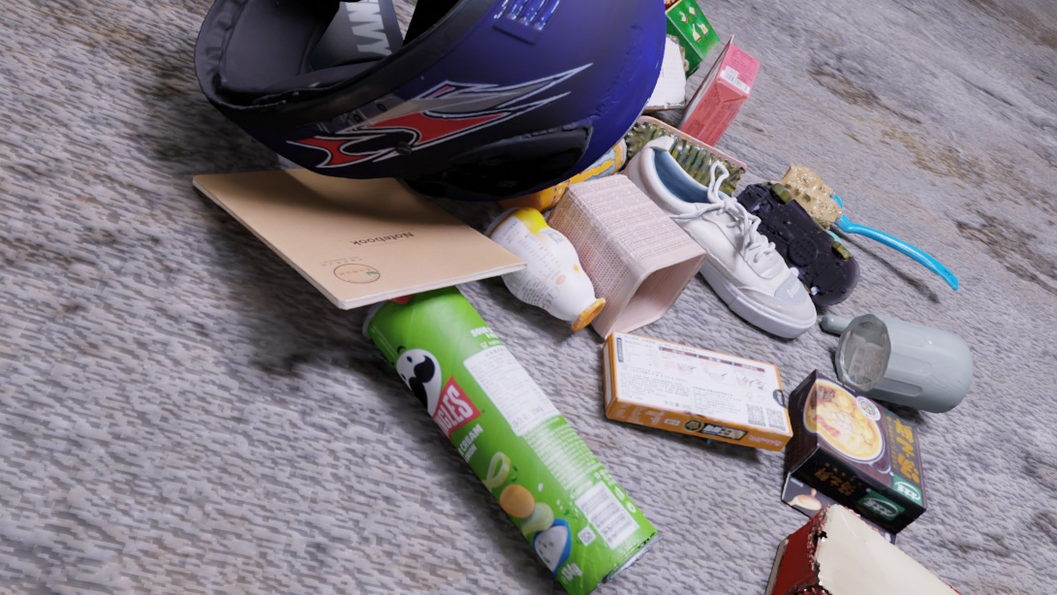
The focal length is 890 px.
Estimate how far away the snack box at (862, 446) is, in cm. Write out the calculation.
Endpoints: (812, 371), (894, 541)
True size: about 16.2 cm
Size in the image = sqrt((894 - 812)^2 + (541 - 371)^2) = 189 px
Depth = focal length * true size / size in the image = 890 * 16.2 / 189 = 76.3 cm
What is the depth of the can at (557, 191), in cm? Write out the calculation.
Endpoints: (505, 209), (626, 145)
True size: about 12.7 cm
Size in the image = sqrt((626 - 505)^2 + (209 - 145)^2) = 137 px
Depth = focal length * true size / size in the image = 890 * 12.7 / 137 = 82.5 cm
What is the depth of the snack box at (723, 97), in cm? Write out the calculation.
Endpoints: (748, 53), (693, 137)
True size: about 11.4 cm
Size in the image = sqrt((748 - 693)^2 + (137 - 53)^2) = 100 px
Depth = focal length * true size / size in the image = 890 * 11.4 / 100 = 101.5 cm
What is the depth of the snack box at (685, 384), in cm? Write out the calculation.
Endpoints: (603, 373), (787, 409)
True size: about 15.2 cm
Size in the image = sqrt((787 - 603)^2 + (409 - 373)^2) = 187 px
Depth = focal length * true size / size in the image = 890 * 15.2 / 187 = 72.3 cm
